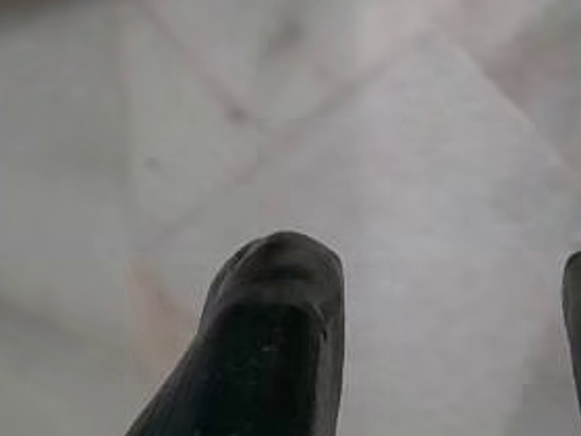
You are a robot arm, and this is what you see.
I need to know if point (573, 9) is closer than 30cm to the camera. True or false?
False
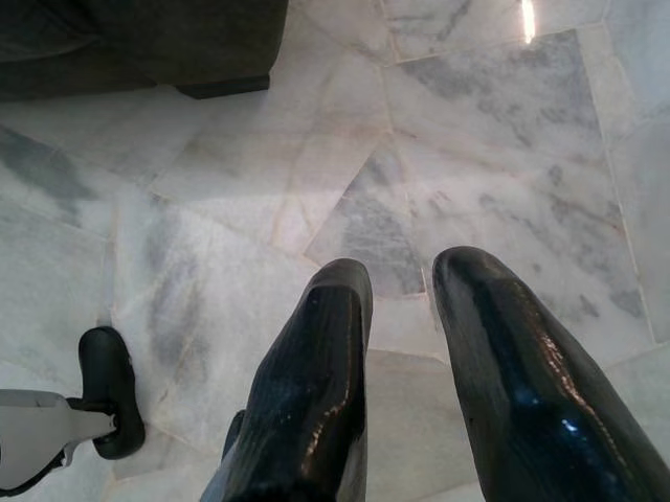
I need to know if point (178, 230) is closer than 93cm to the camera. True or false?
True
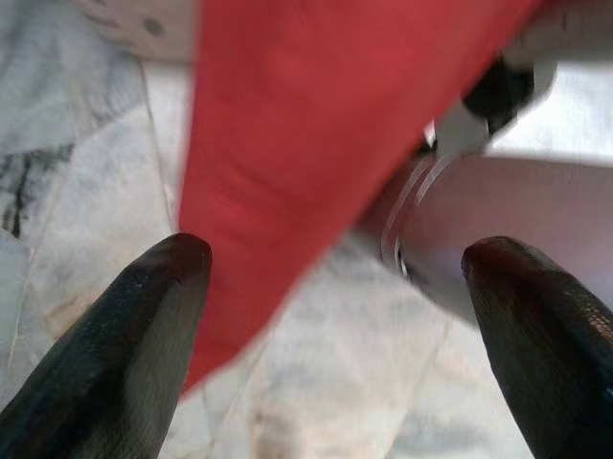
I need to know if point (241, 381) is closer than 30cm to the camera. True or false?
False
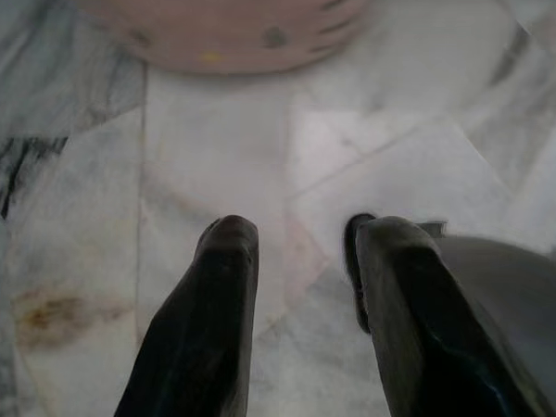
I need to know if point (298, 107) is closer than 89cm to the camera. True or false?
True
